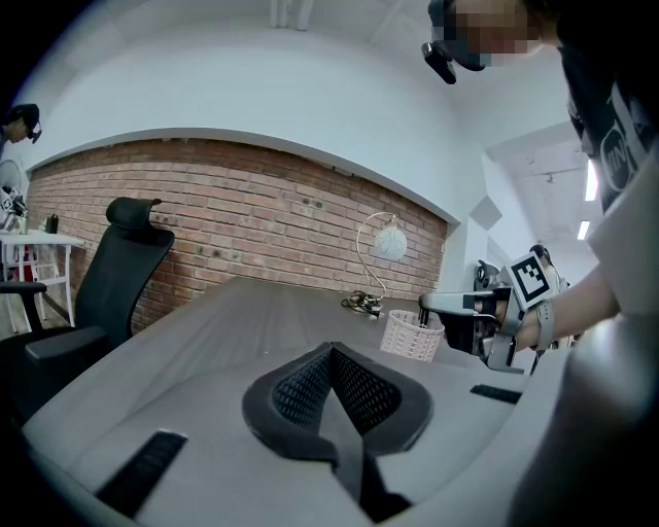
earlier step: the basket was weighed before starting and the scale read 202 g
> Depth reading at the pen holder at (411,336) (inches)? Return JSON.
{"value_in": 7}
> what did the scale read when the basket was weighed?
202 g
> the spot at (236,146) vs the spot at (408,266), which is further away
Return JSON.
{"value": "spot at (408,266)"}
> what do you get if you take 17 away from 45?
45 minus 17 is 28.
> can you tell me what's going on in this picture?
someone is holding a gripper device over a small woven basket on a grey table, with a lamp, an office chair and a brick wall behind.
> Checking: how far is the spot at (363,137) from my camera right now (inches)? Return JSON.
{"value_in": 28}
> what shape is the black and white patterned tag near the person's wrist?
it's square
